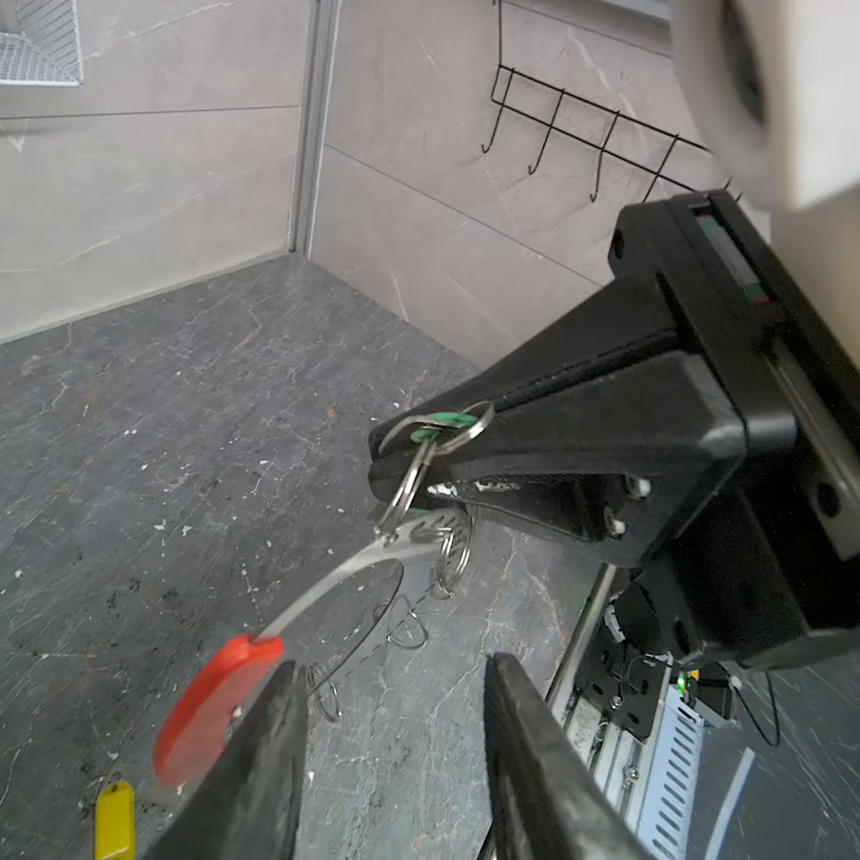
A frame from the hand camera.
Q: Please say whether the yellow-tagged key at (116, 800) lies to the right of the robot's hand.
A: No
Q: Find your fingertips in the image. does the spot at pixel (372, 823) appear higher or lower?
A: Lower.
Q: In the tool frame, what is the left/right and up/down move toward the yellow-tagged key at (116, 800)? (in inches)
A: 7.3 in to the left, 11.0 in down.
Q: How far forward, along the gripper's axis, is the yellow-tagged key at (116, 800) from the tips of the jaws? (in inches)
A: Approx. 4.9 in.
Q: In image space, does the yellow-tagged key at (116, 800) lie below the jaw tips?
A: Yes.
